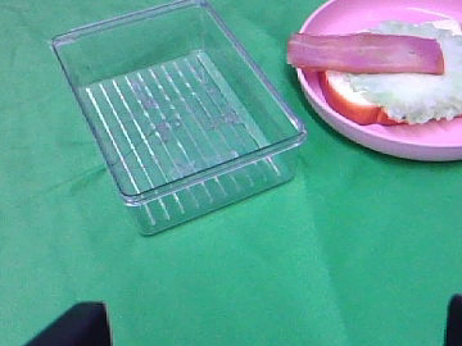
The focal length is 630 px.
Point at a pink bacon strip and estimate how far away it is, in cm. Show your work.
Pixel: (363, 51)
Endpoints: (288, 51), (441, 54)
Apparent span = √((441 − 288)² + (54 − 51)²) = 153 px
Physical span ≈ 12.4 cm
Distance from the camera = focal length × physical span ÷ apparent span = 630 × 12.4 ÷ 153 = 51.1 cm
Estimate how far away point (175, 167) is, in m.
0.47
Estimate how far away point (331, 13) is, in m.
0.56
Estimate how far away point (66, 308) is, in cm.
39.9
